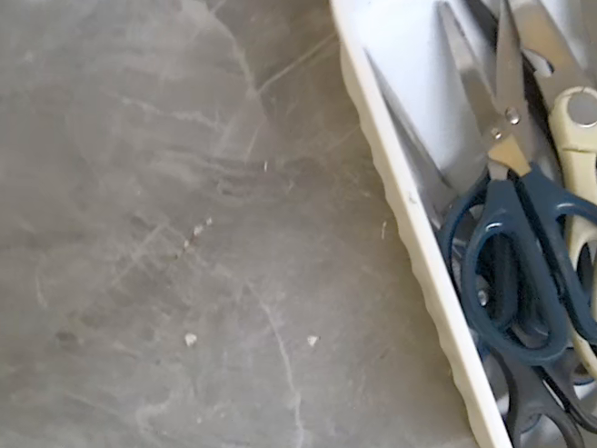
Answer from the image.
- What's the distance to the surface at (512, 310) from the camera position?
a: 11.5 centimetres
b: 8.1 centimetres
c: 23.3 centimetres
d: 16.4 centimetres
- c
- What's the distance to the surface at (68, 372) from the camera position?
a: 11.4 centimetres
b: 24.8 centimetres
c: 54.2 centimetres
d: 5.2 centimetres
- b
- What's the distance to the surface at (340, 213) from the camera position?
a: 97.8 centimetres
b: 13.7 centimetres
c: 50.8 centimetres
d: 26.4 centimetres
- d
